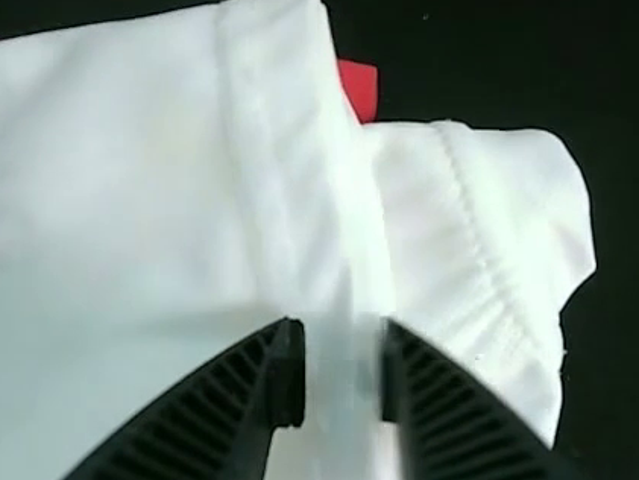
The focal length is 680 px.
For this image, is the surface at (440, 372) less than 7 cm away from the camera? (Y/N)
N
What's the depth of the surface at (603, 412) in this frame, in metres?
0.192 m
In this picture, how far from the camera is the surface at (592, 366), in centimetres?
19.4 cm
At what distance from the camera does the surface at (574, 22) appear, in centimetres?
21.7 cm
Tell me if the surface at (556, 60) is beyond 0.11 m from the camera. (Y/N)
Y
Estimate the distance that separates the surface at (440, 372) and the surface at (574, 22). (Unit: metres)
0.152 m
